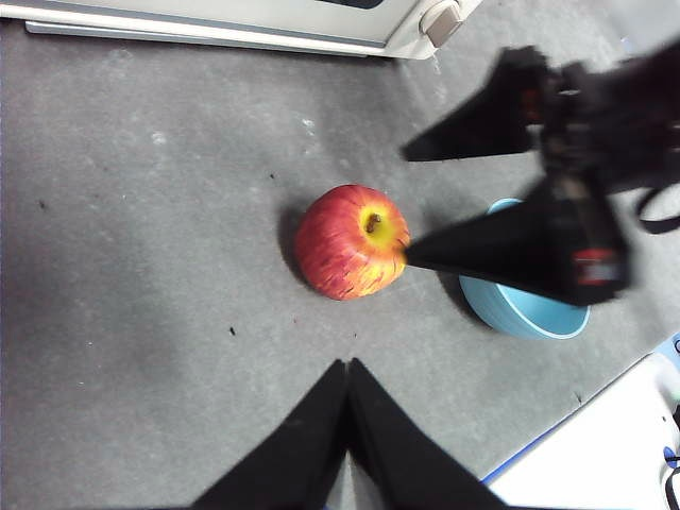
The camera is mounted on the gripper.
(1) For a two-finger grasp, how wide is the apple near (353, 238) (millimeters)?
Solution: about 74 millimeters
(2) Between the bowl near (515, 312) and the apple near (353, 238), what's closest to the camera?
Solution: the apple
